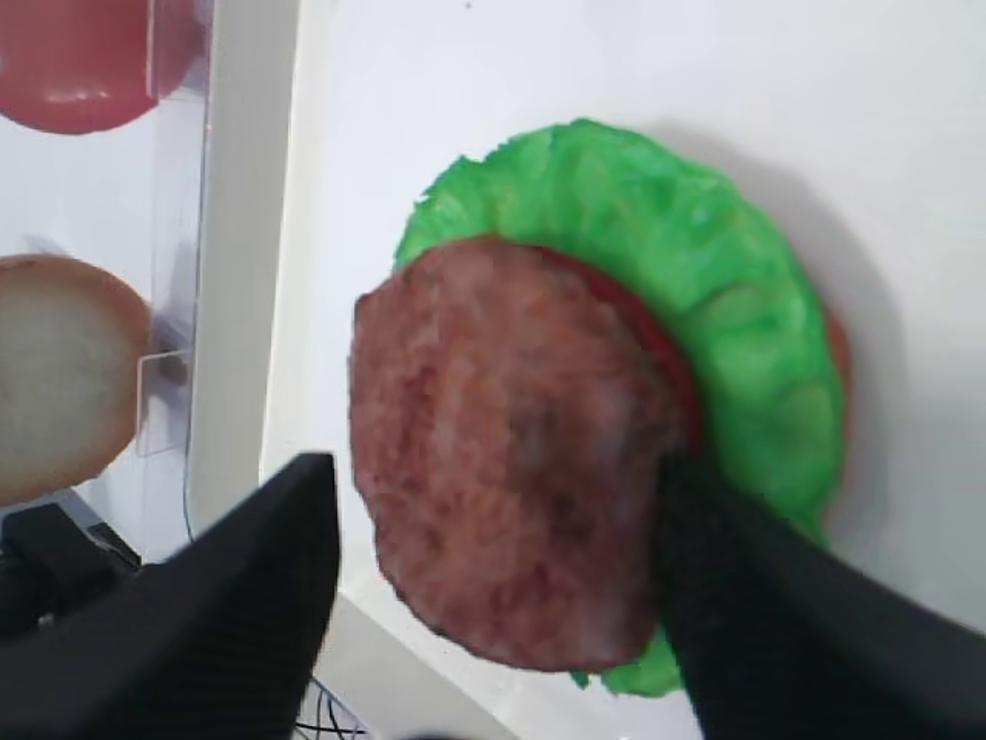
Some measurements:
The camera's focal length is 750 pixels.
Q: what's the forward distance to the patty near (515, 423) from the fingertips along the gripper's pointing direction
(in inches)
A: 0.4 inches.
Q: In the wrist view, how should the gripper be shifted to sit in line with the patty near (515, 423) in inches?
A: 0.1 inches to the right, then 0.3 inches up.
